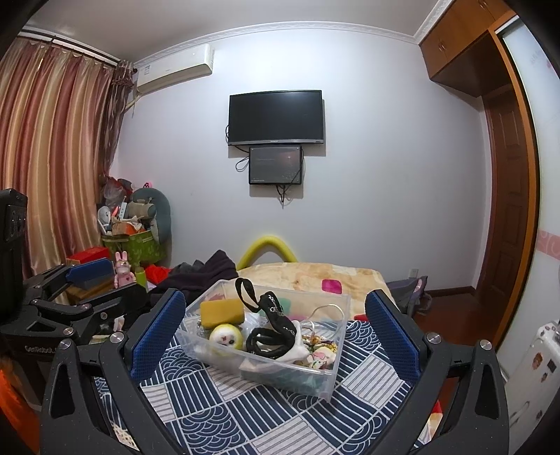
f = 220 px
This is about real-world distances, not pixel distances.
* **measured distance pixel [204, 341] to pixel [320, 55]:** 1.99 m
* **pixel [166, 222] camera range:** 1.67 m
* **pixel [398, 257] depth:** 1.58 m
